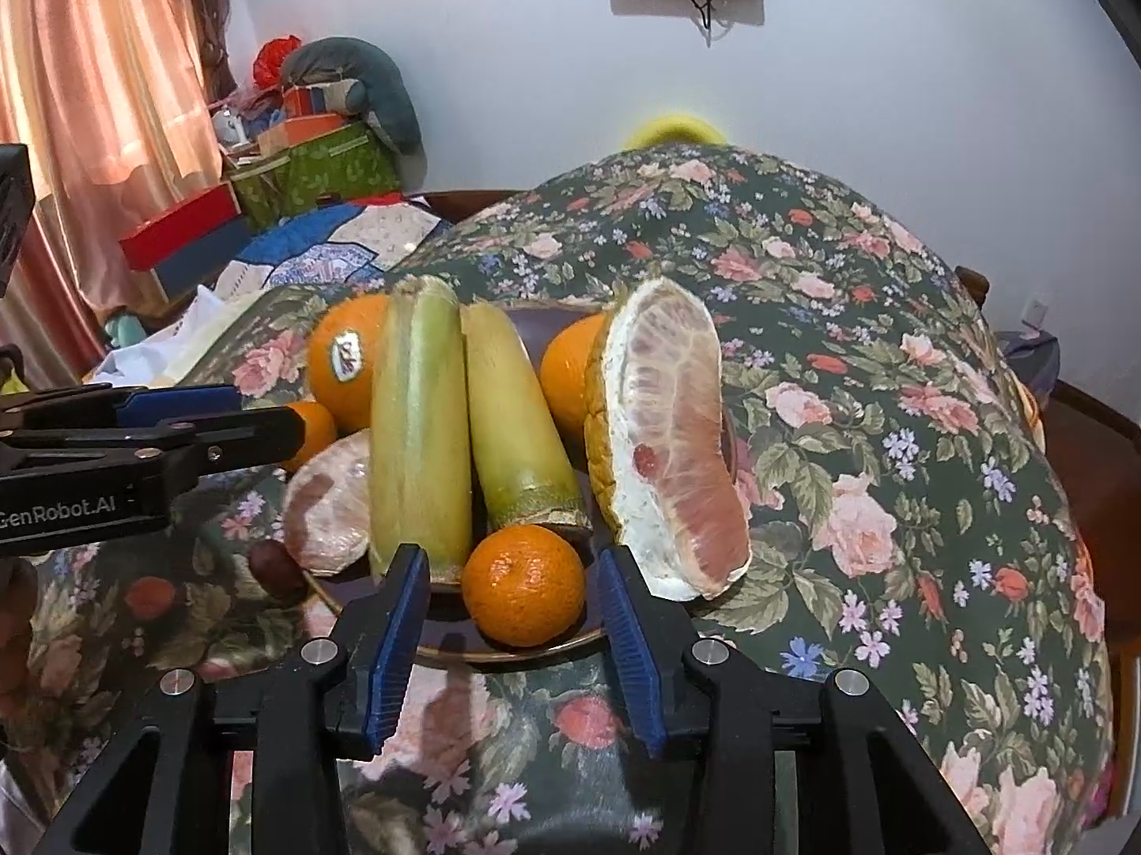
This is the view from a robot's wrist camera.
### Jaw opening for the small orange near (x=522, y=578), in inches? Digits only.
1.4

### How far would I have to move to get from the small orange near (x=522, y=578) to the peeled pink pomelo segment near (x=328, y=496) in a straight line, in inches? Digits only.
3.4

